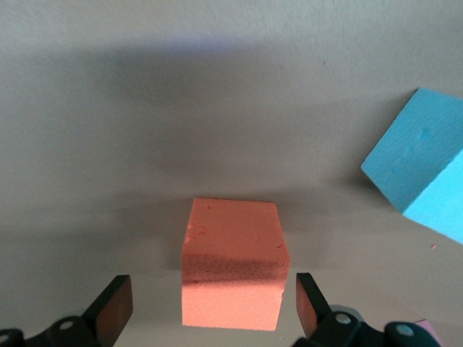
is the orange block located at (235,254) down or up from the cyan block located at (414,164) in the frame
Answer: down
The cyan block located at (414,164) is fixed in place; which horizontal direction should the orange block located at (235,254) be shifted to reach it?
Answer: right
